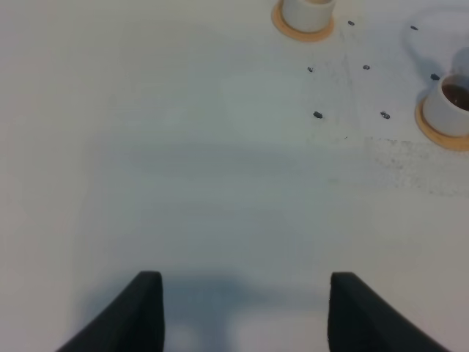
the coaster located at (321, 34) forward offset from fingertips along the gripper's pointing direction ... 40.2 centimetres
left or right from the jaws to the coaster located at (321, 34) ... right
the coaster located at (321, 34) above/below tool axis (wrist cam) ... up: 2.9 centimetres
